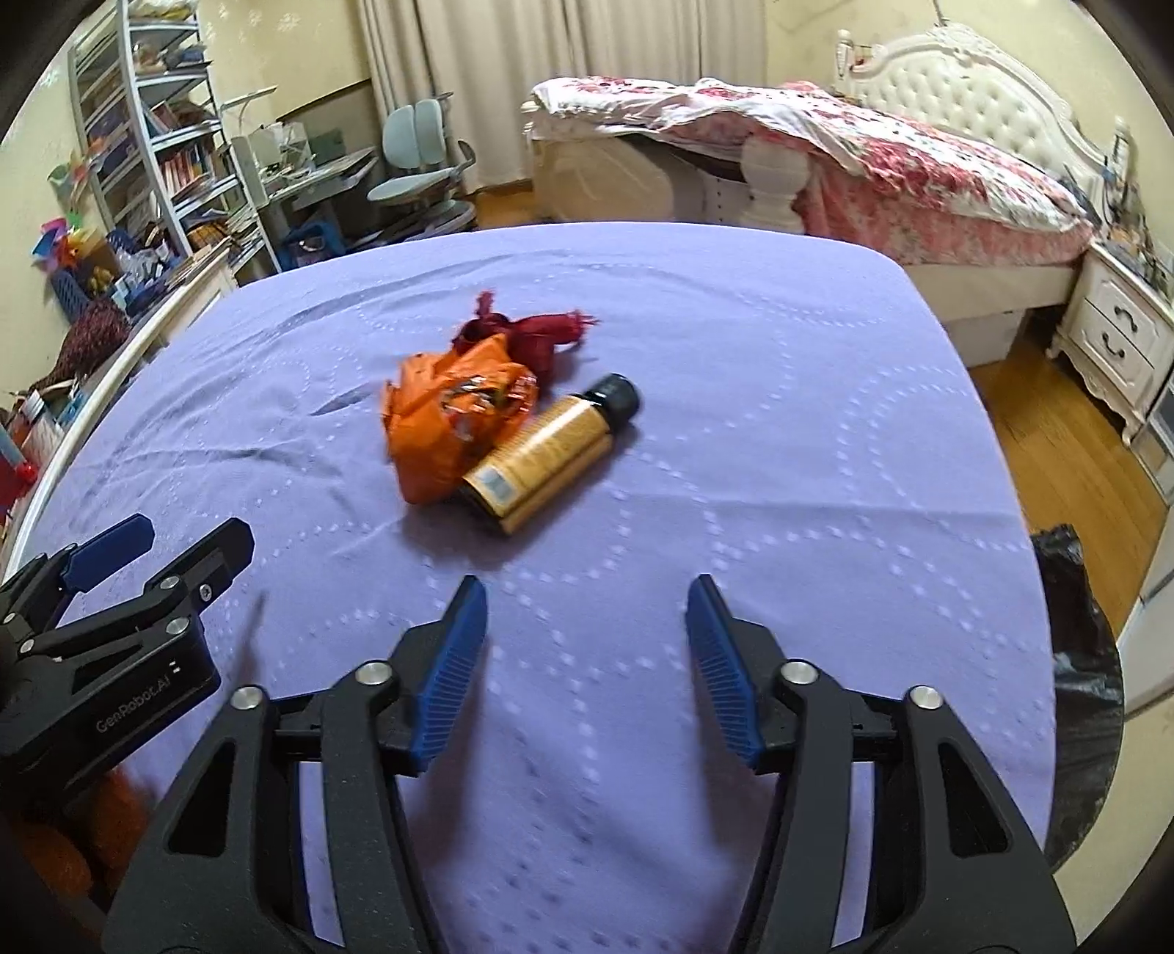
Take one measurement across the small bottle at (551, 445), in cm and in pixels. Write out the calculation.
True size ≈ 2.3 cm
Edges: (532, 422), (577, 476)
Apparent size = sqrt((577 - 532)^2 + (476 - 422)^2) = 70 px
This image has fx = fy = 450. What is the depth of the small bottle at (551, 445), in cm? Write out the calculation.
Distance = focal length * true size / apparent size = 450 * 2.3 / 70 = 14.8 cm
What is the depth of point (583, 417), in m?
0.149
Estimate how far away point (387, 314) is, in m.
0.268
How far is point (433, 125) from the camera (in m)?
1.660
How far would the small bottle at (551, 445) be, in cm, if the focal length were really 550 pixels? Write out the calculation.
Distance = focal length * true size / apparent size = 550 * 2.3 / 70 = 18.1 cm
